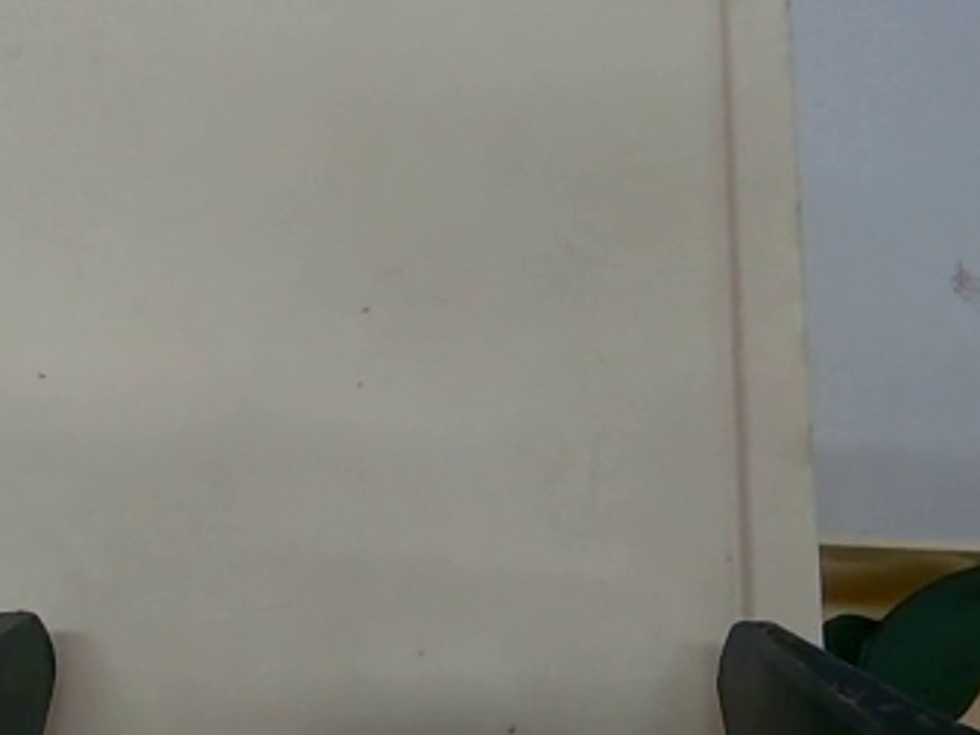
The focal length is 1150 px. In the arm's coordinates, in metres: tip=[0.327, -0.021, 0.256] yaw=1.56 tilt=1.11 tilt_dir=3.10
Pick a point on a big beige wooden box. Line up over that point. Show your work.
Big beige wooden box: at (215, 229)
Where the gripper would land: (384, 642)
Gap right in the image ≈ -0.025 m
Gap up in the image ≈ 0.058 m
Image right, in the arm's axes = (cos(yaw), sin(yaw)) = (cos(1.56), sin(1.56)) = (0.011, 1.000)
Image up, in the arm's axes = (-sin(yaw), cos(yaw)) = (-1.000, 0.011)
Move = gap right × image right + gap up × image up = -0.025 × (0.011, 1.000) + 0.058 × (-1.000, 0.011) = (-0.058, -0.024) m
Target = tip + move = (0.327, -0.021) + (-0.058, -0.024) = (0.269, -0.045) m
Length of the move = √((-0.058)² + (-0.024)²) = 0.063 m
Lined up before moving (within 0.02 m)? 0.063 ≥ 0.02, so no
